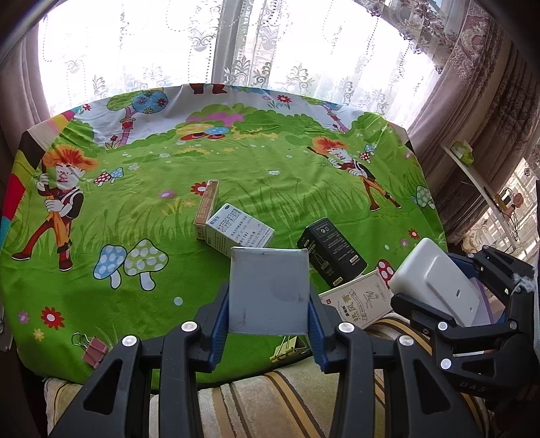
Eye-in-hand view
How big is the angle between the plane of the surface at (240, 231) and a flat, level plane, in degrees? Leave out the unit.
2

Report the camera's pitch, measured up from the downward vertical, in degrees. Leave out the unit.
42

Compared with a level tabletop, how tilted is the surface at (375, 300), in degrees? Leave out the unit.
2

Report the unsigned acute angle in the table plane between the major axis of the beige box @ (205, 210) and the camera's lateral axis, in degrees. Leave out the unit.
89

